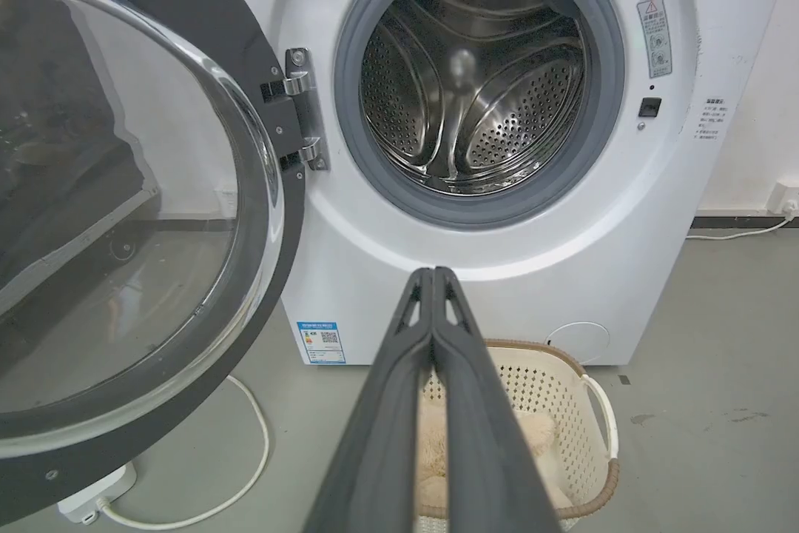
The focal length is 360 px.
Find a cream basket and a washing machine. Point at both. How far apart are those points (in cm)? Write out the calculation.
Cream basket: pixel (549, 383), depth ≈ 57.1 cm
Washing machine: pixel (365, 139), depth ≈ 45.7 cm
Offset across the image ≈ 43.8 cm
Depth offset = 57.1 − 45.7 = 11.4 cm
Distance = √(offset across the image² + depth offset²) = √(43.8² + 11.4²) = 45.3 cm
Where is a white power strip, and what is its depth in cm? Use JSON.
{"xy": [78, 505], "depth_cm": 48.8}
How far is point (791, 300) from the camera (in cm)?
84.5
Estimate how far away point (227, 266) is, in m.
0.372
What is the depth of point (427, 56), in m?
0.717
